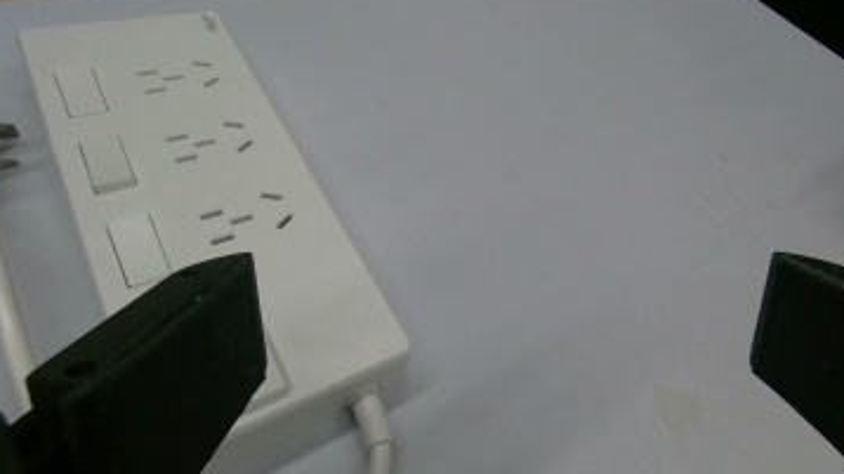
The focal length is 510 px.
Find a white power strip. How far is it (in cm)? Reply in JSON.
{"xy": [192, 185], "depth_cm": 19.8}
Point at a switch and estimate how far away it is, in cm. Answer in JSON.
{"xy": [130, 229], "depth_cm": 18.1}
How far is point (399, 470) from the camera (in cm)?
18.1
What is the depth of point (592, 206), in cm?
27.7
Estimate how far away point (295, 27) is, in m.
0.31
